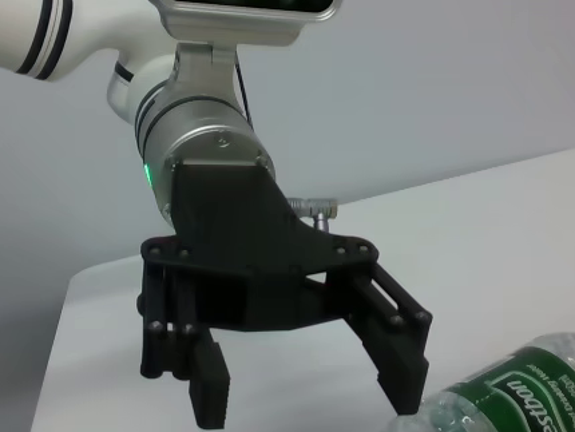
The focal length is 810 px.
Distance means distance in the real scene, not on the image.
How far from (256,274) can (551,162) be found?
615 mm

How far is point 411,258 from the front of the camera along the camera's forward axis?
27.19 inches

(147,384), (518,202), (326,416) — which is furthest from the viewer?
(518,202)

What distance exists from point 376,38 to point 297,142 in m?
0.133

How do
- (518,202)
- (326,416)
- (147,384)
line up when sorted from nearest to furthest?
(326,416)
(147,384)
(518,202)

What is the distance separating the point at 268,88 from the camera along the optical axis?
2.693ft

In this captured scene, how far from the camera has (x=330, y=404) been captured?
0.504 m

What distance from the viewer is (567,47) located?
0.847 meters

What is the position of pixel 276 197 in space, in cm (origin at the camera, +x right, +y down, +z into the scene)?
(-0.5, -0.9, 36.7)

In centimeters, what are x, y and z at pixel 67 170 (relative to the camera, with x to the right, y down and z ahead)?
(-22.4, -4.6, 81.8)

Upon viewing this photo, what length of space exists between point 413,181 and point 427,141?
0.046m

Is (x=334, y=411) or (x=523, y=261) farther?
(x=523, y=261)

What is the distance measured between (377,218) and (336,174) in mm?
86

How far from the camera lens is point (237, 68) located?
32.18 inches

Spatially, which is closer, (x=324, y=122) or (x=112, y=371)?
(x=112, y=371)

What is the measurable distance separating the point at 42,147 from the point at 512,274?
468 mm

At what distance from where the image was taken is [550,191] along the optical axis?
77.8 centimetres

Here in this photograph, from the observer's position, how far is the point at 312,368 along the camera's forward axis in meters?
0.550

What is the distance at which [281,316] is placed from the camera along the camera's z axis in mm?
331

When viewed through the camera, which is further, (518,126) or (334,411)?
(518,126)

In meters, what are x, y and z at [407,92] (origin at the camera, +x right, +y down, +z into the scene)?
(0.124, -0.128, 0.841)

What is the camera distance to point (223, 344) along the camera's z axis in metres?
0.610

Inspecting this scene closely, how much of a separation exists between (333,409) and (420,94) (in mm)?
436
